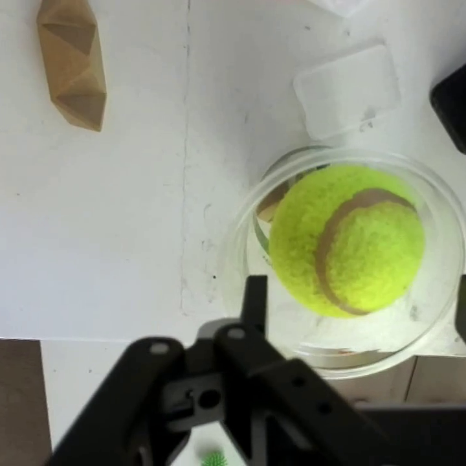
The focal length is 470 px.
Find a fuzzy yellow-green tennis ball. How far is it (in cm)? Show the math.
Pixel: (345, 233)
Edge pixels: (272, 264), (418, 217)
Size in the image = √((418 − 272)² + (264 − 217)²) = 153 px
Physical size ≈ 5.8 cm
Distance from the camera = focal length × physical size ÷ size in the image = 470 × 5.8 ÷ 153 = 17.8 cm
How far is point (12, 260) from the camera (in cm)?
27.8
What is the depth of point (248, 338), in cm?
11.9
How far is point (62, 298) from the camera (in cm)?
29.1
